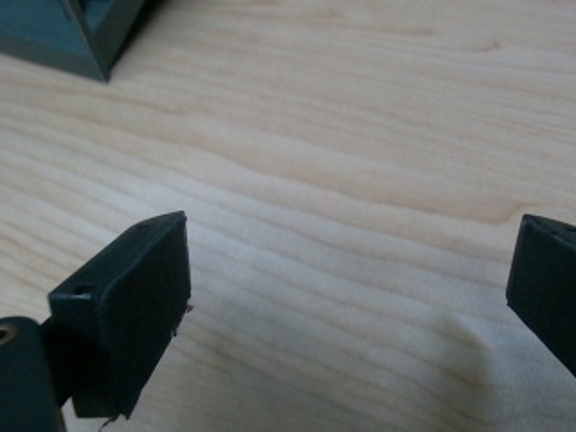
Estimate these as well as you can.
### Which is the more distant of pixel (x=494, y=364) and the basket at (x=63, y=31)? Answer in a sentence.
The basket at (x=63, y=31) is more distant.

### depth from camera for pixel (x=267, y=29)
Tell me briefly.
Close to 19.8 cm.

### Can you tell if pixel (x=98, y=339) is closer to the camera than pixel (x=443, y=99)? (yes/no)
yes

### How far off is pixel (x=278, y=301) from whoever took this picture? Answer in a sentence.
The camera is 11.8 cm from pixel (x=278, y=301).

### which one closer to camera, pixel (x=443, y=249) or pixel (x=85, y=128)? Tell me briefly.
Should be pixel (x=443, y=249).

### How much is the distance from pixel (x=494, y=364) to the basket at (x=63, y=31)? Answer in a sentence.
That's roughly 20.3 cm.

